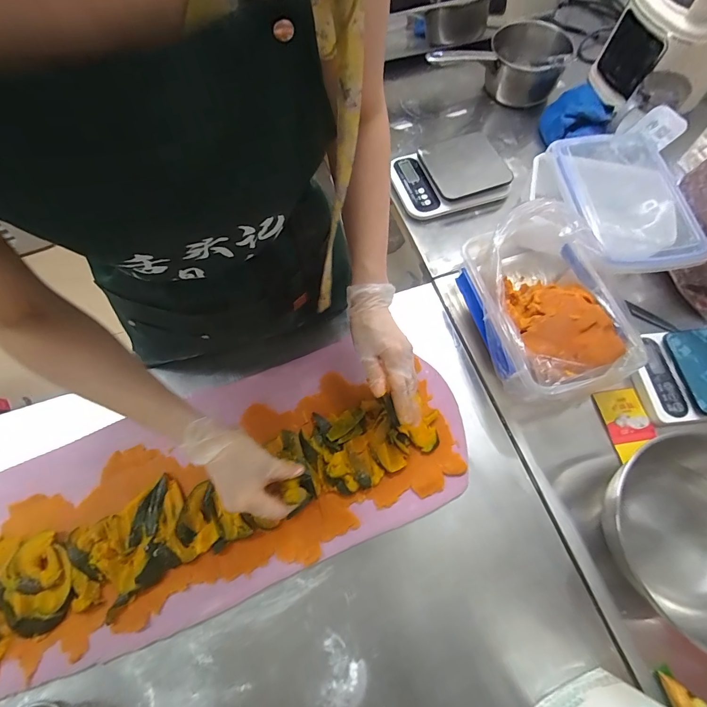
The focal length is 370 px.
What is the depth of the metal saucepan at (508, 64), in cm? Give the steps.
Opposite edges: (425, 55), (573, 55)
Actual size ≈ 30.7 cm
Size in pixels = 573 - 425 = 148 px
Depth = focal length * actual size / size in pixels = 370 * 30.7 / 148 = 76.8 cm
